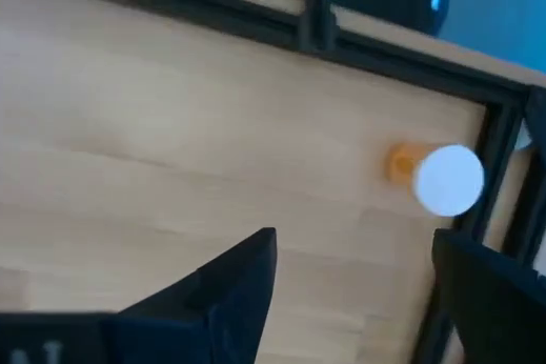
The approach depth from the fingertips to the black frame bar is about 0.141 m.
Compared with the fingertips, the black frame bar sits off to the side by 0.021 m left.
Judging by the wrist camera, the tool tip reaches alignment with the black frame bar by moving up.
